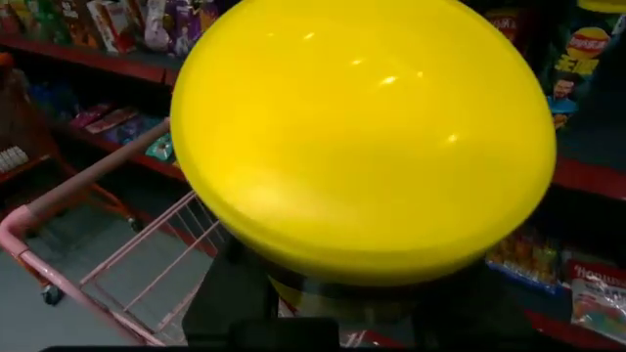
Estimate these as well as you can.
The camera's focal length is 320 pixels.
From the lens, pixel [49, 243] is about 1.715 metres away.
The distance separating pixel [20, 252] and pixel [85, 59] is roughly 0.825 metres.
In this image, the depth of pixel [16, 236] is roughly 0.530 metres.
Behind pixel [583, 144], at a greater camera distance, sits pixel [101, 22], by 0.464 metres.
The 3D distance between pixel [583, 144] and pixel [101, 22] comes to 1.284 metres.
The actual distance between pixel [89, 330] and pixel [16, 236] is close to 1.110 metres.
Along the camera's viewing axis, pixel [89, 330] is 1.374 metres out.
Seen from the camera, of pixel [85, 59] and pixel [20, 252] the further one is pixel [85, 59].
